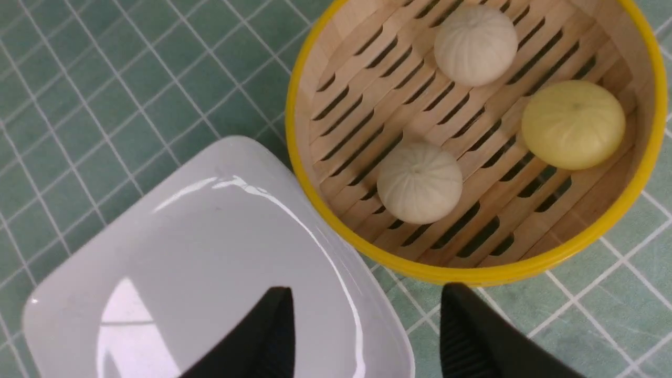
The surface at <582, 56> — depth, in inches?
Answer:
12.2 in.
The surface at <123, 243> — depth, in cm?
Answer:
38.0 cm.
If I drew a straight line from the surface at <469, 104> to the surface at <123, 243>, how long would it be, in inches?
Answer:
11.2 in.
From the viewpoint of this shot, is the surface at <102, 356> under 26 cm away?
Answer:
Nope.
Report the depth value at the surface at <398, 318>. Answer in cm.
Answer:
29.7 cm.
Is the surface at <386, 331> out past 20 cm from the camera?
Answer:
Yep.
